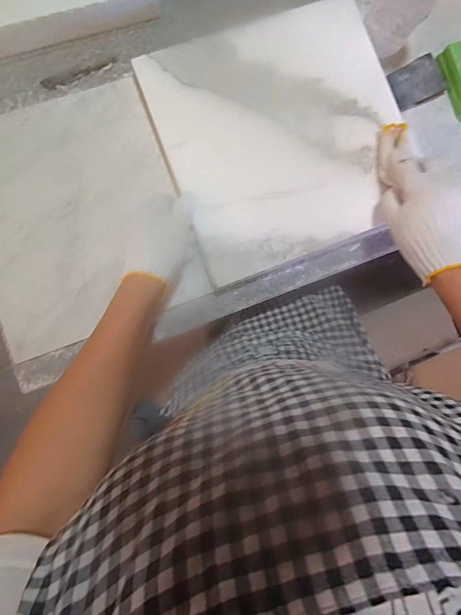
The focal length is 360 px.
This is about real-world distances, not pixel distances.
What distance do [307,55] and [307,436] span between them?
445 mm

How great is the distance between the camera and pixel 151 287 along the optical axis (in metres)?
0.369

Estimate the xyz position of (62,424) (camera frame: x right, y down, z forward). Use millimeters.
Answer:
(-133, 90, 309)

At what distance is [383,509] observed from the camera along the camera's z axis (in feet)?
0.548

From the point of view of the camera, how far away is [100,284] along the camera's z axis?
46.8 centimetres

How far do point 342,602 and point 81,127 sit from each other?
0.505 m

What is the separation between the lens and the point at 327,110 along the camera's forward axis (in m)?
0.429

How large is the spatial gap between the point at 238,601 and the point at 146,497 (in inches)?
2.68

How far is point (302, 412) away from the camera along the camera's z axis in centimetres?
22.0

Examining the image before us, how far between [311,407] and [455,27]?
0.579 meters

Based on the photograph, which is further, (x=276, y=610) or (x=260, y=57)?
(x=260, y=57)

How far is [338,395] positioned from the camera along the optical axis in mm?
229

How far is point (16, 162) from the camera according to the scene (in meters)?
0.444

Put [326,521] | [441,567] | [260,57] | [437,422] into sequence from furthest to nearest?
1. [260,57]
2. [437,422]
3. [326,521]
4. [441,567]

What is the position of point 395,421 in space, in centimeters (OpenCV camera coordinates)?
(8.9, 5.9, 20.2)

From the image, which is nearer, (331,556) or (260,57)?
(331,556)

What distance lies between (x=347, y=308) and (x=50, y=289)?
0.412 m

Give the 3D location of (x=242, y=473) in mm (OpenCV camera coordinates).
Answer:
(7, 80, 192)

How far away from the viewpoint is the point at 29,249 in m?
0.456

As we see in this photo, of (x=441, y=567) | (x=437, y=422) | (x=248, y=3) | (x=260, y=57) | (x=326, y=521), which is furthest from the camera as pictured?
(x=248, y=3)

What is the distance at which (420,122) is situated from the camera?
0.464 m

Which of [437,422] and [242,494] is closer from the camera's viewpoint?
[242,494]

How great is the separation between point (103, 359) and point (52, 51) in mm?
415
